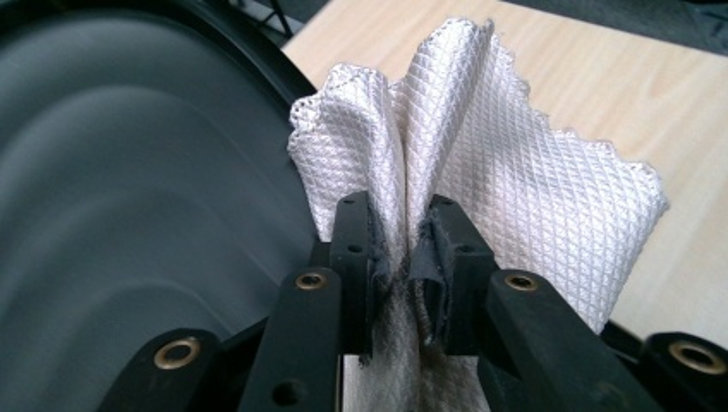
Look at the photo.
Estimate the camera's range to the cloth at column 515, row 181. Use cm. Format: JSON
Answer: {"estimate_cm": 10.8}
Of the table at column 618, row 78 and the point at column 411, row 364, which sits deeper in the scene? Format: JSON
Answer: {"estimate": "table at column 618, row 78"}
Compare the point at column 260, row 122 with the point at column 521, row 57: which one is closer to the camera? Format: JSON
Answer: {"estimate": "point at column 260, row 122"}
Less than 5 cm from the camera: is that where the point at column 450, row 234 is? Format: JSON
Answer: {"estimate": false}
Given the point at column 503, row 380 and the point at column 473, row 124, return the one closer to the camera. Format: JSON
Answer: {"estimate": "point at column 503, row 380"}
